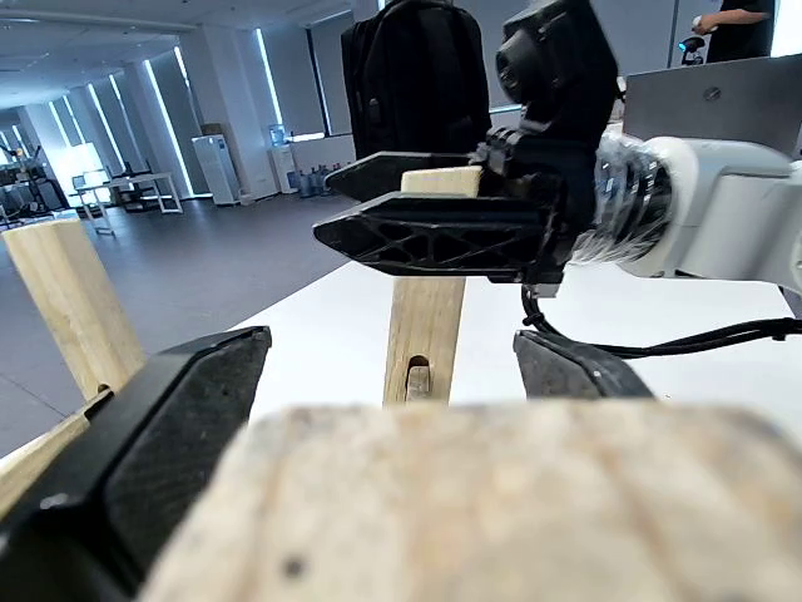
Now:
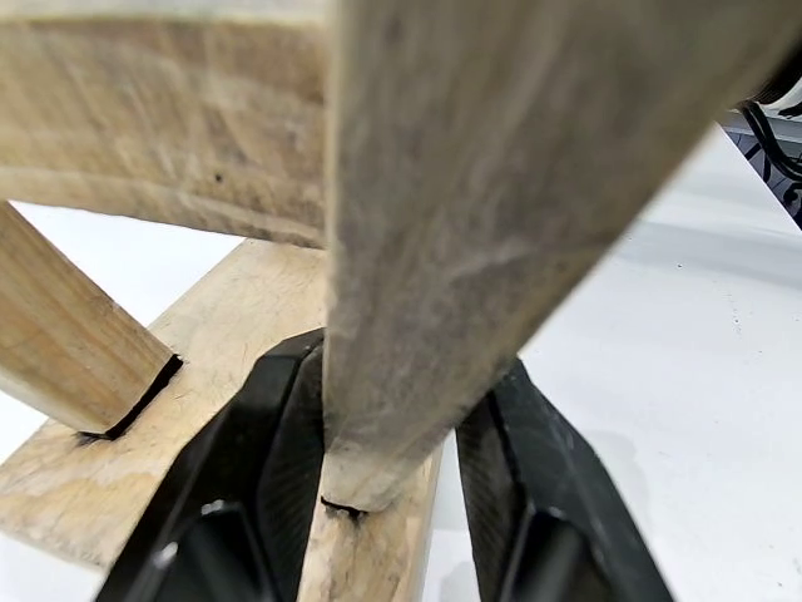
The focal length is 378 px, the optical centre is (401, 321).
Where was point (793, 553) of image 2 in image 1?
out of view
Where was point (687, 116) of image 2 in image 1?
moved
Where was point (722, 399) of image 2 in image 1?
out of view
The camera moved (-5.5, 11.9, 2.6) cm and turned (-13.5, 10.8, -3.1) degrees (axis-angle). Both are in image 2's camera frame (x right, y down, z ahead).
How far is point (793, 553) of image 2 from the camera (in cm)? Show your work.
In image 1: out of view, so can't triangulate
Depth by eye ≈ 12.6 cm
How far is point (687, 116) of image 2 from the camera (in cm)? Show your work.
In image 1: it moved, so can't triangulate
Depth by eye ≈ 3.1 cm
